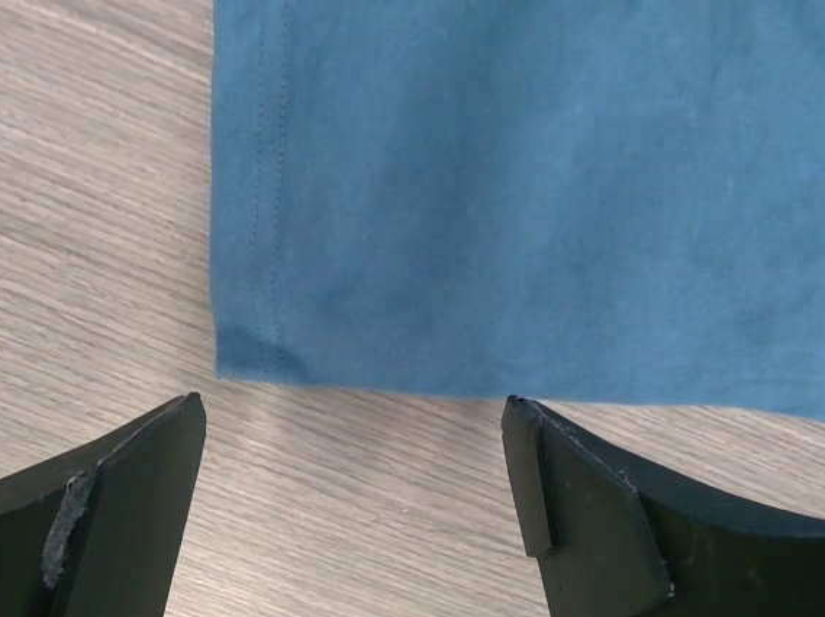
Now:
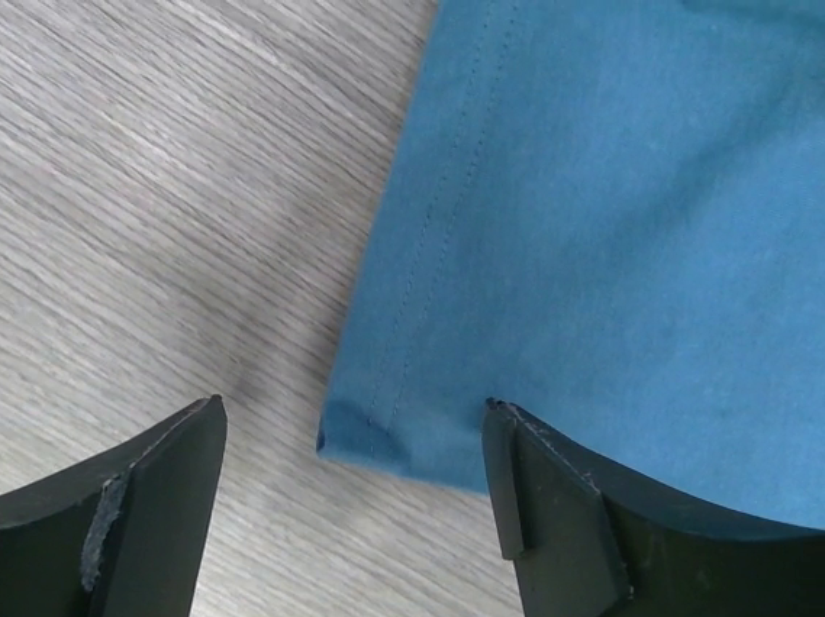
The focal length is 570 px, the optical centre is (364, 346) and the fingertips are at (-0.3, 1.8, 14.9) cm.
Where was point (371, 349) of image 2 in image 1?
[236, 272]
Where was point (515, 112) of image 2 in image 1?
[311, 30]
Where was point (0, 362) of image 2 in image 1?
out of view
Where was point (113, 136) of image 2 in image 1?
out of view
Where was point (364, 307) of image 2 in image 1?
[222, 236]
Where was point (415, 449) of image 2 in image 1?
[307, 358]
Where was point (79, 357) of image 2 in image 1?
out of view
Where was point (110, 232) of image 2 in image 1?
out of view
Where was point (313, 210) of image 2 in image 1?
[161, 156]
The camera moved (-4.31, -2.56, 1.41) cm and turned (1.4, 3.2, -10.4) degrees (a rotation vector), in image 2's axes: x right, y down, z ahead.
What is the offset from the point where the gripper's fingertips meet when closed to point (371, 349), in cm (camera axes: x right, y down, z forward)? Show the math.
Same point in image 1: (236, 272)
Lens distortion: small
Corrected for the turn = (236, 272) rotated by (-1.4, -3.2, 10.4) degrees = (217, 260)
Parallax in x = 217 - 371 = -154 px
Pixels from centre = 217 - 364 = -147 px
Depth = (focal length × move right - pixels from centre × move ahead) / parallax = (570 × (-4.31) - (-147) × 1.41) / (-154) = (-2456.7 - (-207.27)) / (-154) = -2249.43 / (-154) = 14.6 cm
Right of the camera = (x - centre x) × depth / focal length = (371 - 364) × 14.6 / 570 = 0.2 cm
Down from the camera = (y - centre y) × depth / focal length = (349 - 346) × 14.6 / 570 = 0.1 cm
Offset = (right, down, depth) - fingertips = (0.2, 0.1, 14.6) - (-0.3, 1.8, 14.9) = (0.5, -1.7, -0.3) cm
Is that point where the fingertips would close? maybe
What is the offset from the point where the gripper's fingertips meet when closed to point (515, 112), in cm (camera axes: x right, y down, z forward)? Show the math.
Same point in image 1: (311, 30)
Lens distortion: small
Corrected for the turn = (311, 30) rotated by (-1.4, -3.2, 10.4) degrees = (336, 40)
Parallax in x = 336 - 515 = -179 px
Pixels from centre = 336 - 364 = -28 px
Depth = (focal length × move right - pixels from centre × move ahead) / parallax = (570 × (-4.31) - (-28) × 1.41) / (-179) = (-2456.7 - (-39.48)) / (-179) = -2417.22 / (-179) = 13.5 cm
Right of the camera = (x - centre x) × depth / focal length = (515 - 364) × 13.5 / 570 = 3.6 cm
Down from the camera = (y - centre y) × depth / focal length = (112 - 346) × 13.5 / 570 = -5.5 cm
Offset = (right, down, depth) - fingertips = (3.6, -5.5, 13.5) - (-0.3, 1.8, 14.9) = (3.9, -7.3, -1.4) cm
Is that point where the fingertips would close? no
